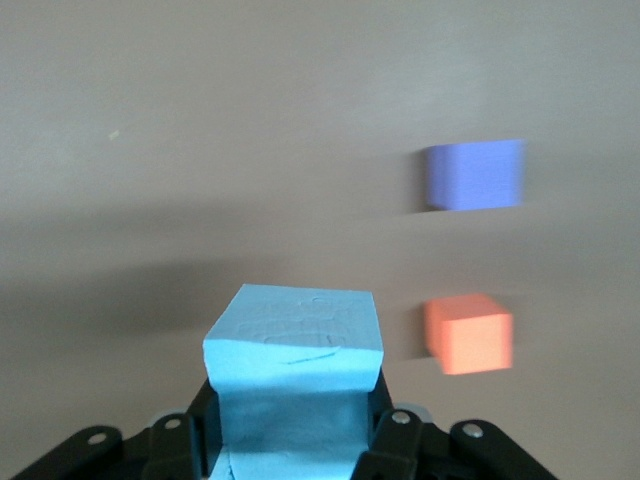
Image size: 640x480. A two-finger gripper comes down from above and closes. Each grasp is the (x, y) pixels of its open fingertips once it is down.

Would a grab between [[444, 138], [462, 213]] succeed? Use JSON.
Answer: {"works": true}

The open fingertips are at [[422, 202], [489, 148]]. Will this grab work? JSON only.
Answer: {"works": false, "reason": "finger_hits_object"}

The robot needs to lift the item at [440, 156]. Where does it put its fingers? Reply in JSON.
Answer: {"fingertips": [[466, 134], [476, 210]]}

